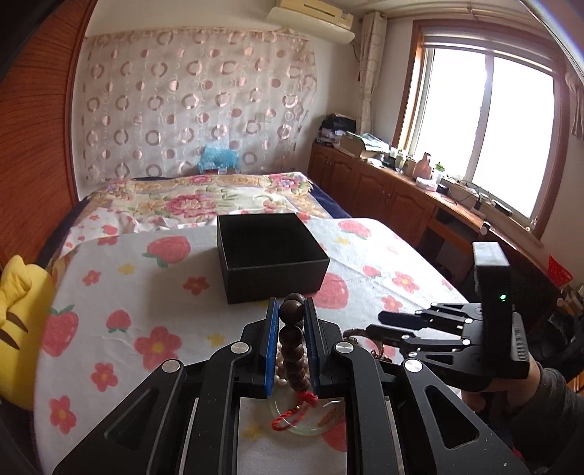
Determine whether the surface at (324,184) is positioned at a distance of less than 1 m from the camera. (Y/N)
N.
Tell me how far into the scene the surface at (394,214) sits, measured from the camera.
Approximately 1.47 m.
The surface at (152,170) farther than the surface at (252,296) by?
Depth difference is 1.43 m.
What's the range from the camera to the surface at (279,110)?
Its depth is about 1.87 m.
How far from the camera would you say the surface at (299,239) is?
It's about 0.35 m away.
What's the depth to the surface at (288,129)?
Maybe 2.01 m.
